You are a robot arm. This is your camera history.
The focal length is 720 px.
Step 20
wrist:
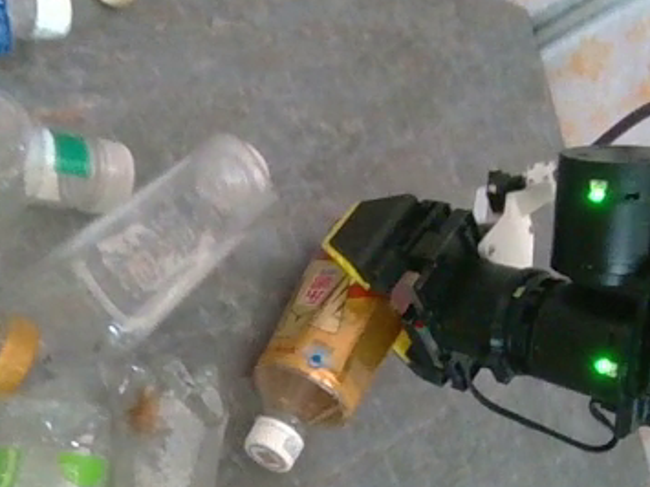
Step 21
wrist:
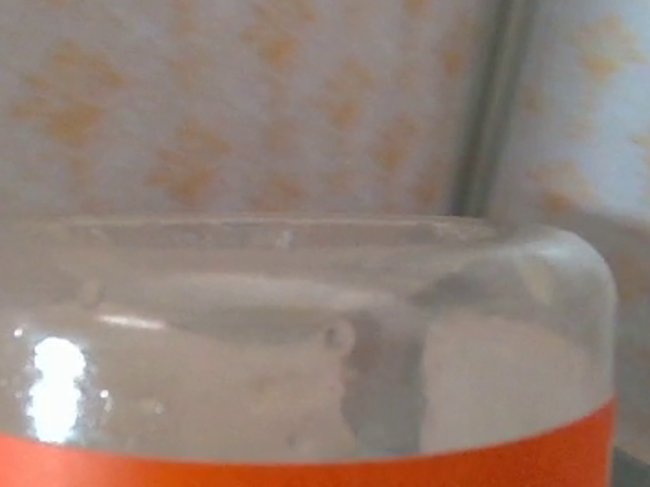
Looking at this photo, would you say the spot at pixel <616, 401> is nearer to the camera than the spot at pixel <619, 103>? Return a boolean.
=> False
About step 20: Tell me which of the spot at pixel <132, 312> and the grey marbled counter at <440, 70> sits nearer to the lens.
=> The spot at pixel <132, 312>.
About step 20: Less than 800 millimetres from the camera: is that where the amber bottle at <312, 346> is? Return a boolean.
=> True
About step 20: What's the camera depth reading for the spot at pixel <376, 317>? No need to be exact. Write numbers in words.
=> Four hundred thirty-five millimetres.
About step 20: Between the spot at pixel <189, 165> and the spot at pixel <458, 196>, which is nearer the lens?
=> The spot at pixel <189, 165>.
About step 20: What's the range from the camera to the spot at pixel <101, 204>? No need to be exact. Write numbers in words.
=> Three hundred seventy-eight millimetres.
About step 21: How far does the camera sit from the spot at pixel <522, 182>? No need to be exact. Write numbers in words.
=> Six hundred seventy-seven millimetres.
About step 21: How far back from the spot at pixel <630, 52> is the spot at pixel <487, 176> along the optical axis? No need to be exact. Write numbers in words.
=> One hundred nine millimetres.
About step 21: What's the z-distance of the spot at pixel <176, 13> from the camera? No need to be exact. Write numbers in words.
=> Three hundred fifty-three millimetres.
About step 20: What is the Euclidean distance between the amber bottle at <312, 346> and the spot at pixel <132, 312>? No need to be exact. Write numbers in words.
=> One hundred thirty-three millimetres.
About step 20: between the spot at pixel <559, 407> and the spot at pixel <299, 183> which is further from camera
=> The spot at pixel <559, 407>.
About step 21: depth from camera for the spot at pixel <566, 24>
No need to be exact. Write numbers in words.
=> Five hundred ninety-seven millimetres.
